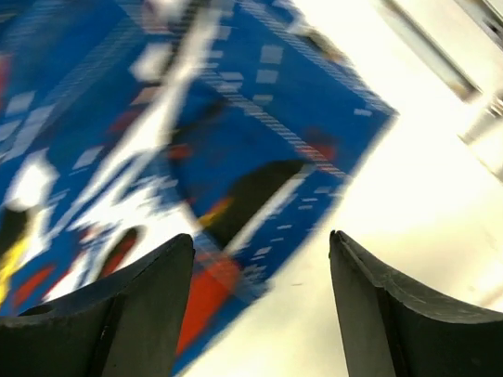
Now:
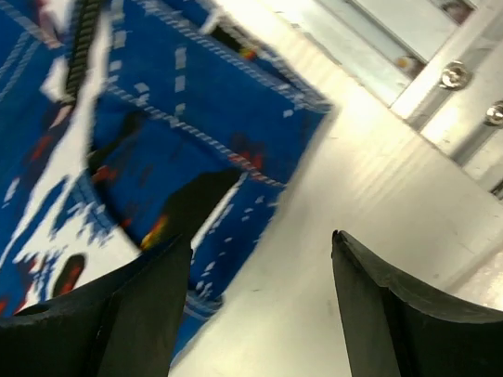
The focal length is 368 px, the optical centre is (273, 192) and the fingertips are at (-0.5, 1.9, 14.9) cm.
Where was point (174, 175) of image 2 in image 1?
[246, 158]
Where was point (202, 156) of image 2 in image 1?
[274, 145]
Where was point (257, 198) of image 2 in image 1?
[317, 188]
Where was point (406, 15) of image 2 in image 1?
[464, 44]
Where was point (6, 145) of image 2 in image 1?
[91, 115]
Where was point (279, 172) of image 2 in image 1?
[345, 165]
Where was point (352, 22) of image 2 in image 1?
[415, 46]
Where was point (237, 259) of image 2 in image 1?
[288, 246]
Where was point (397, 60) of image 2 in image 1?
[452, 83]
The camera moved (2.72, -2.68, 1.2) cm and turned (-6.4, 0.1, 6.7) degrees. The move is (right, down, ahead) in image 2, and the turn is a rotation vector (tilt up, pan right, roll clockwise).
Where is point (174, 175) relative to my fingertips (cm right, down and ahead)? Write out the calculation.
In image 1: (246, 158)
Lens distortion: small
Without the rotation = (246, 158) rotated by (6.4, -0.1, -6.7) degrees = (239, 120)
Disparity in x = 239 - 174 = 65 px
Pixels from centre = 239 - 273 = -34 px
Depth = (focal length * move right - pixels from centre * move ahead) / disparity = (368 * 2.72 - (-34) * 1.2) / 65 = (1000.96 - (-40.8)) / 65 = 1041.76 / 65 = 16.0 cm
Right of the camera = (x - centre x) * depth / focal length = (174 - 273) * 16.0 / 368 = -4.3 cm
Down from the camera = (y - centre y) * depth / focal length = (175 - 192) * 16.0 / 368 = -0.7 cm
From the fingertips = (right, down, depth) - fingertips = (-4.3, -0.7, 16.0) - (-0.5, 1.9, 14.9) = (-3.8, -2.6, 1.1) cm
If I closed now, would that point be between the fingertips? no
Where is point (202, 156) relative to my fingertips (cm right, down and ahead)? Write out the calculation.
In image 1: (274, 145)
Lens distortion: small
Without the rotation = (274, 145) rotated by (6.4, -0.1, -6.7) degrees = (265, 103)
Disparity in x = 265 - 202 = 63 px
Pixels from centre = 265 - 273 = -8 px
Depth = (focal length * move right - pixels from centre * move ahead) / disparity = (368 * 2.72 - (-8) * 1.2) / 63 = (1000.96 - (-9.6)) / 63 = 1010.56 / 63 = 16.0 cm
Right of the camera = (x - centre x) * depth / focal length = (202 - 273) * 16.0 / 368 = -3.1 cm
Down from the camera = (y - centre y) * depth / focal length = (156 - 192) * 16.0 / 368 = -1.6 cm
From the fingertips = (right, down, depth) - fingertips = (-3.1, -1.6, 16.0) - (-0.5, 1.9, 14.9) = (-2.6, -3.5, 1.1) cm
If I closed now, would that point be between the fingertips? no
